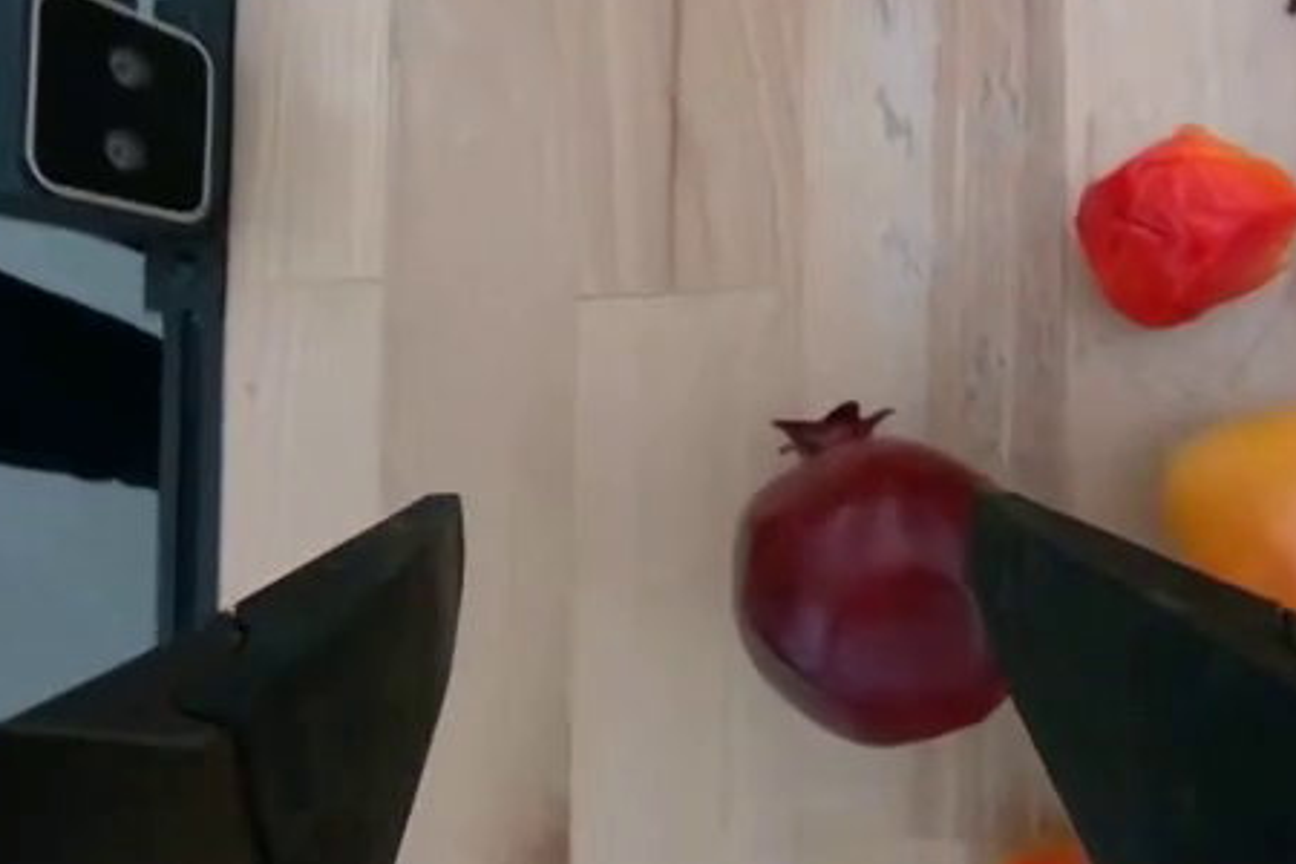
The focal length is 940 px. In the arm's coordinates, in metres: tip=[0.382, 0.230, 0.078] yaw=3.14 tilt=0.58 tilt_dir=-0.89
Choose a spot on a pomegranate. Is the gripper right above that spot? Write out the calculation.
Pomegranate: at (868, 580)
Going straight down, the gripper lands at: (784, 514)
Gap right in the image ≈ 0.013 m
Gap up in the image ≈ -0.009 m
Image right, in the arm's axes = (cos(yaw), sin(yaw)) = (cos(3.14), sin(3.14)) = (-1.000, 0.002)
Image up, in the arm's axes = (-sin(yaw), cos(yaw)) = (-0.002, -1.000)
Move = gap right × image right + gap up × image up = 0.013 × (-1.000, 0.002) + (-0.009) × (-0.002, -1.000) = (-0.013, 0.009) m
Target = tip + move = (0.382, 0.230) + (-0.013, 0.009) = (0.369, 0.239) m
Distance to move = √((-0.013)² + 0.009²) = 0.016 m
Lined up (within 0.02 m)? 0.016 < 0.02, so yes
